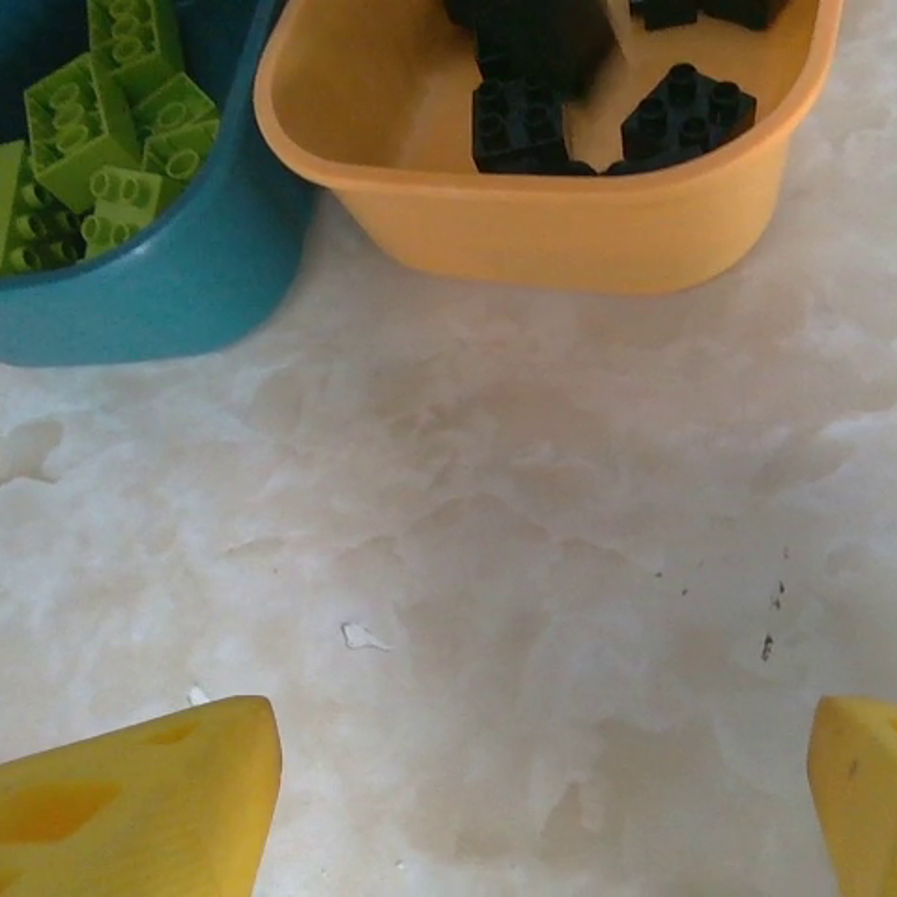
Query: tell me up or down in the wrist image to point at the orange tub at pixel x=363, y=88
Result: Up
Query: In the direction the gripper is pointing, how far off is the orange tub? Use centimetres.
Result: 22.0 cm
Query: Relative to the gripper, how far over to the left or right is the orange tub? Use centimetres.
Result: Left 6.2 cm
